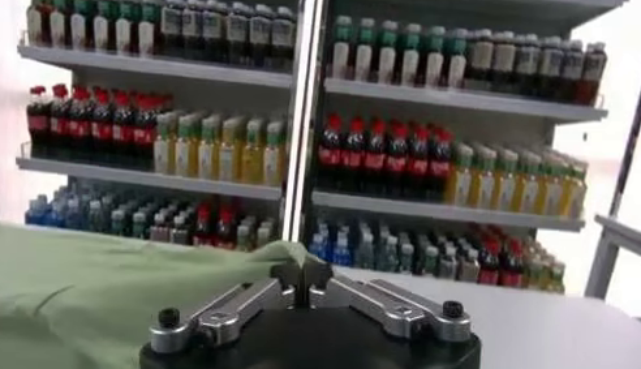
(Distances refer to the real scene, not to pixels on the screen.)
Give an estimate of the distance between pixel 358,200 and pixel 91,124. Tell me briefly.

Around 90 cm, point to point.

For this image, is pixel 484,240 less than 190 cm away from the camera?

yep

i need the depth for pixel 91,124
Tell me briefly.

Approximately 140 cm.

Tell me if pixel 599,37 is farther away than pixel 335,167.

yep

